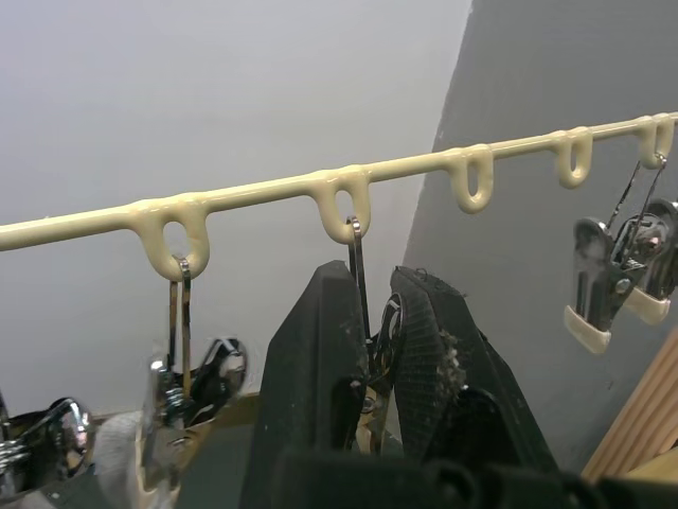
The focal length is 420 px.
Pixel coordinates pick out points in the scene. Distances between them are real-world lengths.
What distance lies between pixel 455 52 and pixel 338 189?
860mm

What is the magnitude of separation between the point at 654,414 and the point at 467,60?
664 mm

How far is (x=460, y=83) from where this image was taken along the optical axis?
823 millimetres

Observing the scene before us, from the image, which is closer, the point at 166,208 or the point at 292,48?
the point at 166,208

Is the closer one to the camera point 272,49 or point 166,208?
point 166,208

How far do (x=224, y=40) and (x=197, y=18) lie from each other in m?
0.048

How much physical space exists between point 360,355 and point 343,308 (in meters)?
0.012

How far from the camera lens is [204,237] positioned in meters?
0.112

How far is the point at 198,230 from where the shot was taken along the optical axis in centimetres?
11.0

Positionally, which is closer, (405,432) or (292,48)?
(405,432)

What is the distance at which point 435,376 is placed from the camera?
0.067 metres

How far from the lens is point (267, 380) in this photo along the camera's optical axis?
69mm

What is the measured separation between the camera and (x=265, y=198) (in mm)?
115

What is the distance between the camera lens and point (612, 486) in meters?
0.048

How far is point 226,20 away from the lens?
2.148 ft

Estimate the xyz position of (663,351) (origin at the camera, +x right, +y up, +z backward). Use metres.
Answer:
(0.295, -0.089, -0.374)

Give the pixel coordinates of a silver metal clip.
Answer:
(391, 331)

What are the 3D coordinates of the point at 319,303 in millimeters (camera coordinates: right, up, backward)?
(-4, -9, -77)
